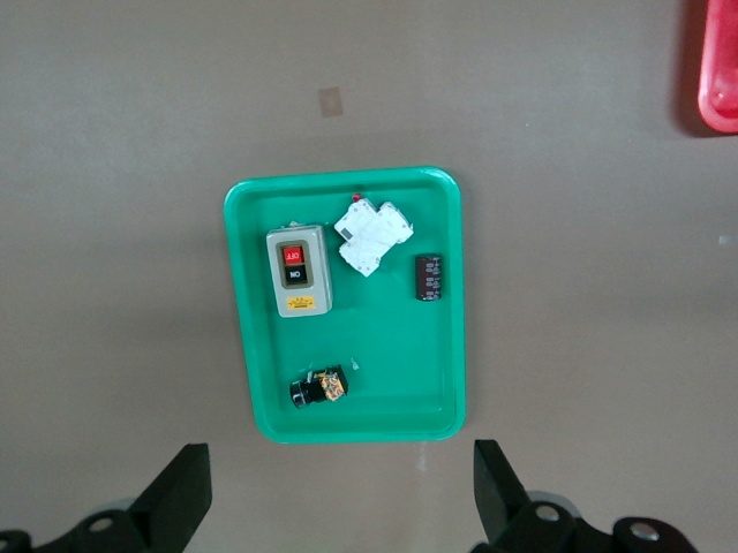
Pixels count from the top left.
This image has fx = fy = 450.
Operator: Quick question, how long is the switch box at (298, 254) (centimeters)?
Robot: 9.9
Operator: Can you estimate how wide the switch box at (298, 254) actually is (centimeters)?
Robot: 6.2
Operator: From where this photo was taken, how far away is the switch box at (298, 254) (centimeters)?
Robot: 48.1
